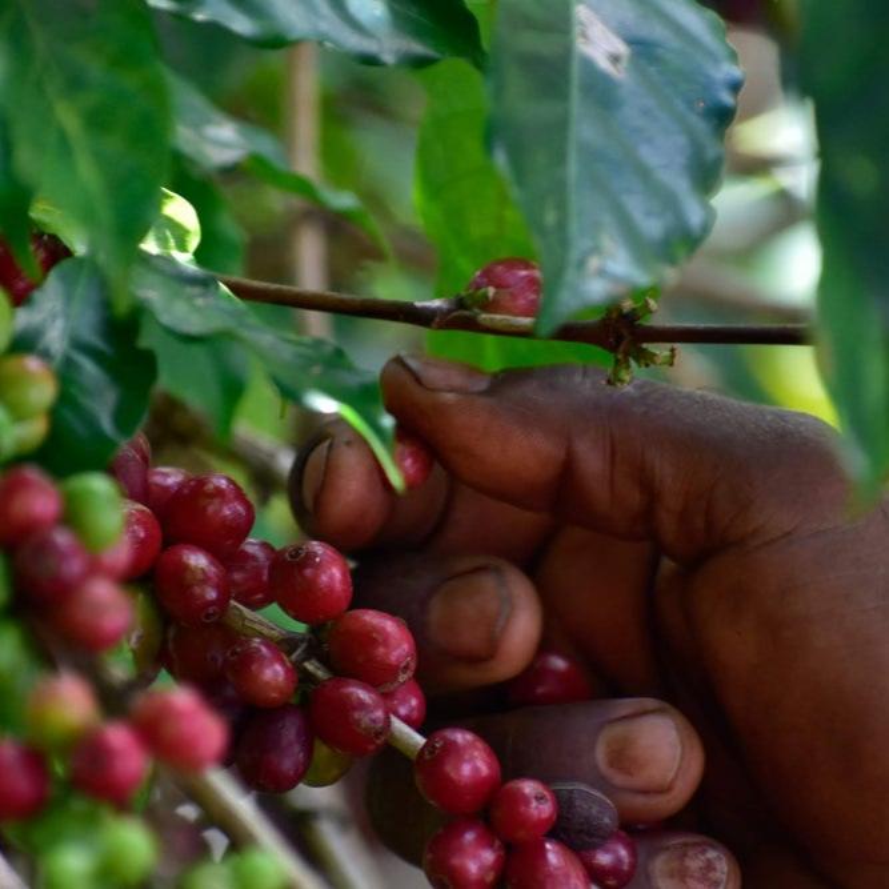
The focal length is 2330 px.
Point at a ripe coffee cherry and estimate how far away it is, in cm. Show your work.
Pixel: (180, 728)
Endpoints: (139, 699), (221, 757)
Size in pixels = sqrt((221 - 139)**2 + (757 - 699)**2) = 100 px
Real size ~ 1.3 cm
Distance = focal length * real size / size in pixels = 2330 * 1.3 / 100 = 30.3 cm
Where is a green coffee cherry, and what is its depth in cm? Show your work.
Pixel: (93, 509)
Endpoints: (81, 472), (107, 548)
Size in pixels = sqrt((107 - 81)**2 + (548 - 472)**2) = 80 px
Real size ~ 1.1 cm
Distance = focal length * real size / size in pixels = 2330 * 1.1 / 80 = 32.0 cm
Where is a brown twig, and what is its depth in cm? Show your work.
Pixel: (500, 324)
Endpoints: (220, 280), (808, 344)
Size in pixels = sqrt((808 - 220)**2 + (344 - 280)**2) = 591 px
Real size ~ 10.5 cm
Distance = focal length * real size / size in pixels = 2330 * 10.5 / 591 = 41.4 cm
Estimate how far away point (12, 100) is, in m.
0.354
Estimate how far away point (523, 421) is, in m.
0.453
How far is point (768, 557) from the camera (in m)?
0.449
